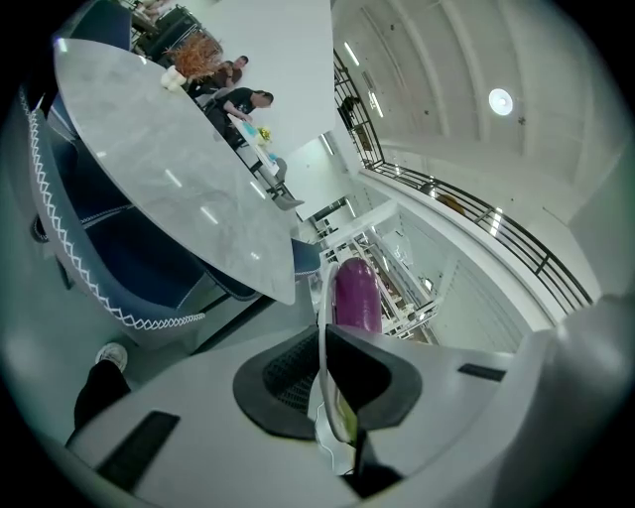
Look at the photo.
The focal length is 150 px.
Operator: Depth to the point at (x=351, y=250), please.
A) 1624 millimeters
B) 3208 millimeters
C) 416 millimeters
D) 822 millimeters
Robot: B
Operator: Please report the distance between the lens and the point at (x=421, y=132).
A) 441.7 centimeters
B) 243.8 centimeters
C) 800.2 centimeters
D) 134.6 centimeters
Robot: A
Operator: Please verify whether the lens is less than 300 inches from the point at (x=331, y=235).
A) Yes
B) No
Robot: A
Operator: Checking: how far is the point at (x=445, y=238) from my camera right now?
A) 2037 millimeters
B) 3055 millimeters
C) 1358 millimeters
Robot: A
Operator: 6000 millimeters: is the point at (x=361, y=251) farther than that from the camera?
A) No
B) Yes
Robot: A
